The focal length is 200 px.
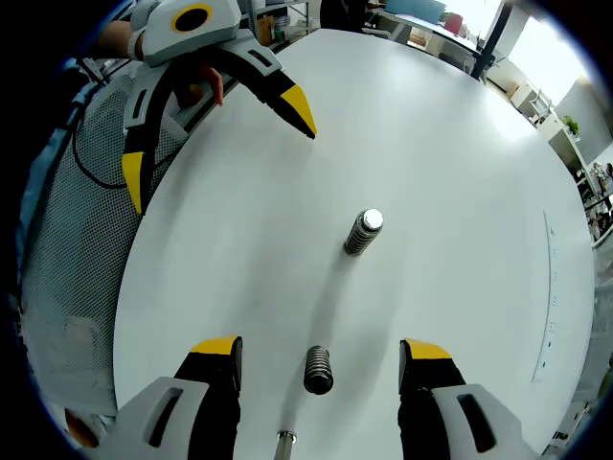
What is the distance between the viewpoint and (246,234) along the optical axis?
165mm

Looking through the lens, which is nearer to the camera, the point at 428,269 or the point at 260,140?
the point at 428,269

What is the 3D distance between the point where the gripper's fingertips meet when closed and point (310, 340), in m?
0.02

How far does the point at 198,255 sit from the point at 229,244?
3.2 centimetres

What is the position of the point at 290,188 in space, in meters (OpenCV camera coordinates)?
(-0.022, -0.050, 0.178)

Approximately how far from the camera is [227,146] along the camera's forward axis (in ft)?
0.64

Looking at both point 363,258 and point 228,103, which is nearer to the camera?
point 363,258

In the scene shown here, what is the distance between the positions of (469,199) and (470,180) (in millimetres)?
32

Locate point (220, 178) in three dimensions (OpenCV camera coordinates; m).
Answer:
(-0.095, -0.066, 0.181)

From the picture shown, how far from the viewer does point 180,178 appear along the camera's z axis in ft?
0.60

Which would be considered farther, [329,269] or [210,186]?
[210,186]

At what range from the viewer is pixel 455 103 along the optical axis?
0.24 m

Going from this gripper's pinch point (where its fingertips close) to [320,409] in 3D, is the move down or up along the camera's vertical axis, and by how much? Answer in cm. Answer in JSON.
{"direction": "down", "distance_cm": 7.3}

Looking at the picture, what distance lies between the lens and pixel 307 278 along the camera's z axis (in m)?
0.16

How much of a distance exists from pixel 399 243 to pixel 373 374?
112 mm

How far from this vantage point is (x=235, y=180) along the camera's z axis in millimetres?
180

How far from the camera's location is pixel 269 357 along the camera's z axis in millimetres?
138

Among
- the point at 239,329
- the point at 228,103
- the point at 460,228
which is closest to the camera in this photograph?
the point at 239,329

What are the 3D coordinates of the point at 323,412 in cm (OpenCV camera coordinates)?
(0.7, 13.8, 12.5)

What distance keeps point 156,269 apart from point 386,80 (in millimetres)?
419

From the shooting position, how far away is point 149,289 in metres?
0.15

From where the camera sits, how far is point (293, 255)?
161 millimetres

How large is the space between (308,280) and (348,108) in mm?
211

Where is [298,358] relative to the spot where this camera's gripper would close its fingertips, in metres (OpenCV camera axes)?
(-0.017, 0.027, 0.013)

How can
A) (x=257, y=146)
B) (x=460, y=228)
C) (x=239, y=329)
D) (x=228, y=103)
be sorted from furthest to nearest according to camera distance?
(x=228, y=103)
(x=257, y=146)
(x=460, y=228)
(x=239, y=329)

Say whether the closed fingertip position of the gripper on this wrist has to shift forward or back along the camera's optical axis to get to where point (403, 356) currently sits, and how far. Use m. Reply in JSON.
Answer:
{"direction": "back", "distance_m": 0.038}

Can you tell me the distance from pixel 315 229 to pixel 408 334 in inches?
4.65
